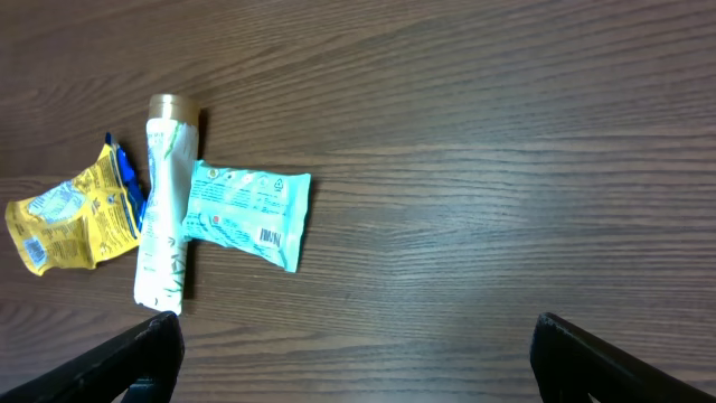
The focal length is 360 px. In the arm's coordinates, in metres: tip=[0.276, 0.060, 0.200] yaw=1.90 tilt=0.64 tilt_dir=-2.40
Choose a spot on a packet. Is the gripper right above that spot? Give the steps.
Packet: at (247, 208)
Going straight down, the gripper lands at: (430, 282)
Offset right in the image ~ -0.161 m
Offset up in the image ~ 0.062 m
Image right, in the arm's axes = (cos(yaw), sin(yaw)) = (cos(1.90), sin(1.90)) = (-0.323, 0.946)
Image up, in the arm's axes = (-sin(yaw), cos(yaw)) = (-0.946, -0.323)
Move = offset right * image right + offset up * image up = -0.161 * (-0.323, 0.946) + 0.062 * (-0.946, -0.323) = (-0.007, -0.172) m
Goal = tip + move = (0.276, 0.060) + (-0.007, -0.172) = (0.269, -0.112) m
Distance to move = sqrt((-0.007)**2 + (-0.172)**2) = 0.172 m
Lined up (within 0.02 m)? 0.172 >= 0.02, so no
